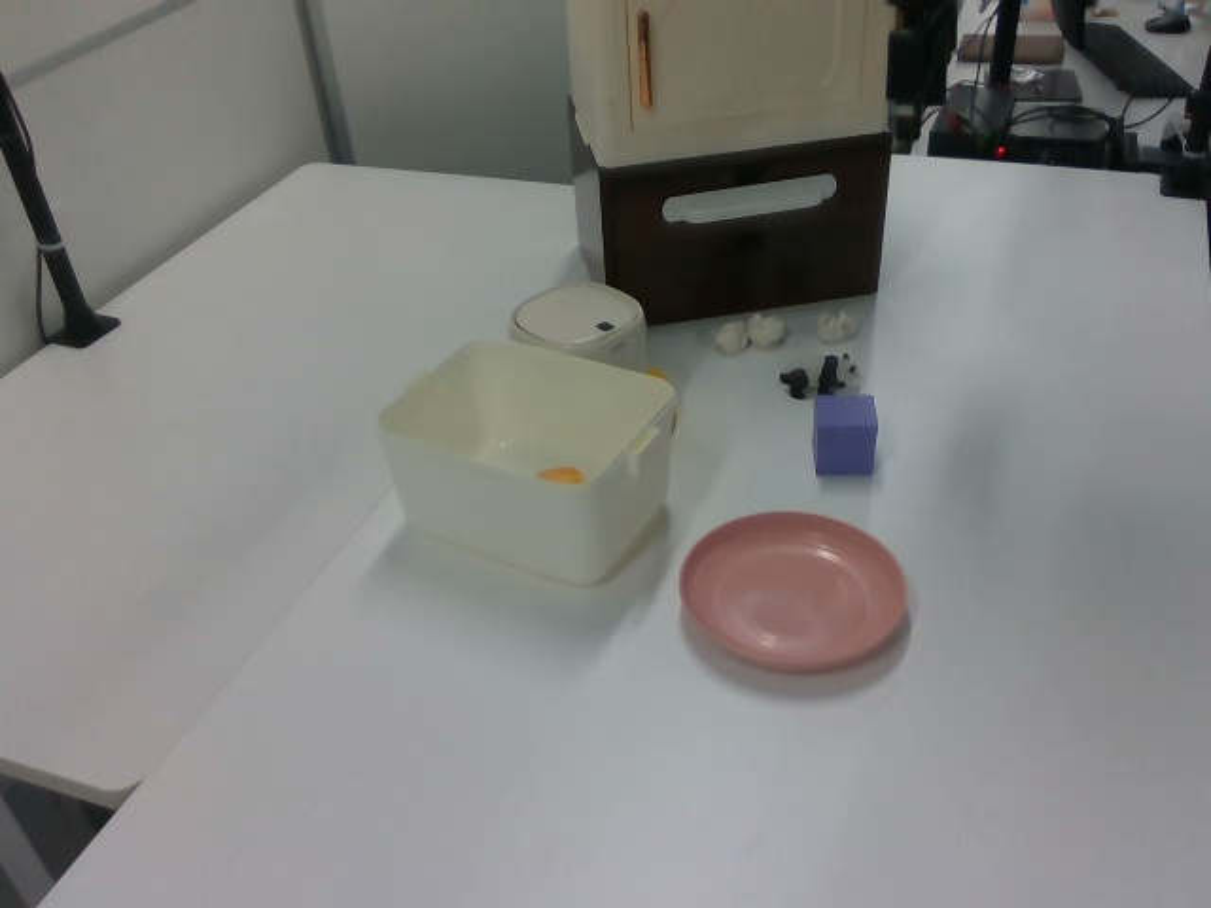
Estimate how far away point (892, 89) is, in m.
1.03
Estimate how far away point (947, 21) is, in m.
1.05
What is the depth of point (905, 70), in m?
1.02
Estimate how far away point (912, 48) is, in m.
1.01
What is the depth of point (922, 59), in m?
1.05
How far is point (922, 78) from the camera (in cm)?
104.1
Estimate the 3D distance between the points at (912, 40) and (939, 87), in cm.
13.8
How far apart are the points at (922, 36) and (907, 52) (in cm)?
3.0
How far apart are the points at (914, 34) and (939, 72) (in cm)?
12.9
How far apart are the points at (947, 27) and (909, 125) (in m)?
0.10
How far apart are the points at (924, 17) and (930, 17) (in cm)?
1.1
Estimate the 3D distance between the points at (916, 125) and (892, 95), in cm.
4.6
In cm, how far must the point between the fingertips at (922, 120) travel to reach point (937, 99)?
4.3
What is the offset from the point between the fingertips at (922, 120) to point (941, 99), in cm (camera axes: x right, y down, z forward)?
2.5, -2.7, 2.3
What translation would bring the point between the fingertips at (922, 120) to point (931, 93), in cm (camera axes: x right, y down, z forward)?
1.6, -3.3, 2.5
